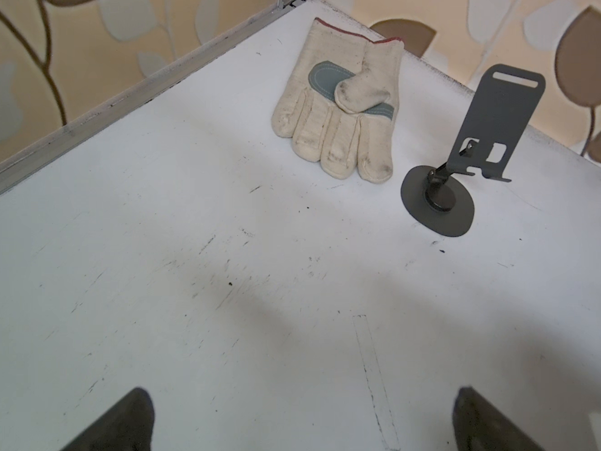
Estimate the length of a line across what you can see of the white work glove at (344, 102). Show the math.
Physical span: about 13.1 cm
Endpoints: (285, 87), (395, 115)
Span in pixels = sqrt((395 - 285)^2 + (115 - 87)^2) = 114 px
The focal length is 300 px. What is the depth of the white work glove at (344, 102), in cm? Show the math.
Distance from the camera = focal length * physical span / span in pixels = 300 * 13.1 / 114 = 34.5 cm
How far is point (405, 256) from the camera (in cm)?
28.5
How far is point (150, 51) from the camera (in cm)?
36.5
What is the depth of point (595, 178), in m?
0.401
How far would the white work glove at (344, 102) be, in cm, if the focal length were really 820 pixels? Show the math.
Distance from the camera = focal length * physical span / span in pixels = 820 * 13.1 / 114 = 94.2 cm
